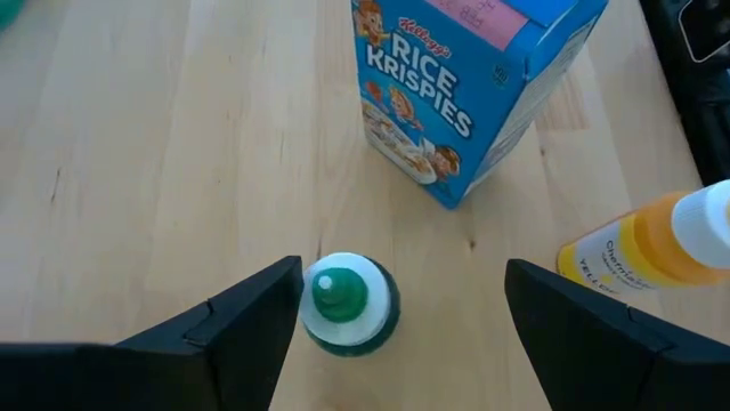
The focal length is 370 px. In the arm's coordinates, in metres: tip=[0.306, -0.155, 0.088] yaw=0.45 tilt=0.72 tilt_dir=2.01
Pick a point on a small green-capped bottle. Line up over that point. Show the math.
Small green-capped bottle: pixel (346, 303)
Where the gripper would land: (385, 309)
Offset right in the image ≈ -0.016 m
Offset up in the image ≈ -0.009 m
Image right, in the arm's axes = (cos(yaw), sin(yaw)) = (cos(0.45), sin(0.45)) = (0.900, 0.435)
Image up, in the arm's axes = (-sin(yaw), cos(yaw)) = (-0.435, 0.900)
Move = offset right × image right + offset up × image up = -0.016 × (0.900, 0.435) + (-0.009) × (-0.435, 0.900) = (-0.010, -0.015) m
Goal = tip + move = (0.306, -0.155) + (-0.010, -0.015) = (0.296, -0.170) m
Length of the move = √((-0.010)² + (-0.015)²) = 0.018 m
Lined up before the move (within 0.02 m)? 0.018 < 0.02, so yes
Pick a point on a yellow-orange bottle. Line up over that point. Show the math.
Yellow-orange bottle: pixel (650, 247)
Where the gripper would land: (385, 309)
Offset right in the image ≈ 0.095 m
Offset up in the image ≈ 0.014 m
Image right, in the arm's axes = (cos(yaw), sin(yaw)) = (cos(0.45), sin(0.45)) = (0.900, 0.435)
Image up, in the arm's axes = (-sin(yaw), cos(yaw)) = (-0.435, 0.900)
Move = offset right × image right + offset up × image up = 0.095 × (0.900, 0.435) + 0.014 × (-0.435, 0.900) = (0.079, 0.054) m
Goal = tip + move = (0.306, -0.155) + (0.079, 0.054) = (0.385, -0.101) m
Length of the move = √(0.079² + 0.054²) = 0.096 m
Lined up before the move (within 0.02 m)? 0.096 ≥ 0.02, so no
